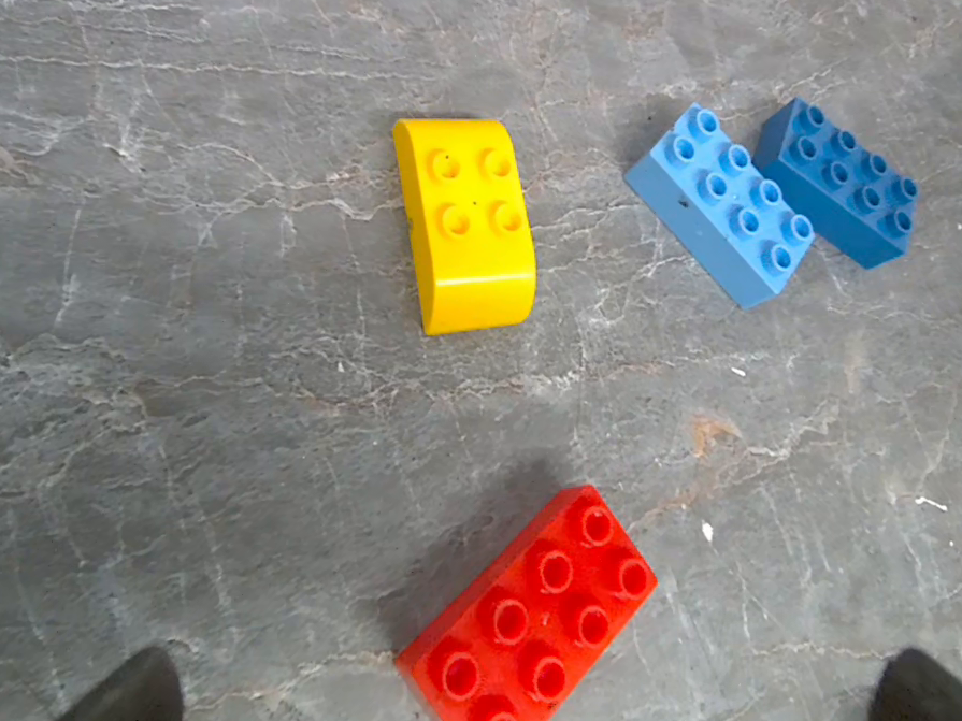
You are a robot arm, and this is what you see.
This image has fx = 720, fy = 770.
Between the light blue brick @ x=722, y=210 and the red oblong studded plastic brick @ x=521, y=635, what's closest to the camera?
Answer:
red oblong studded plastic brick
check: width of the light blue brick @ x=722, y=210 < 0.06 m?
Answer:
yes
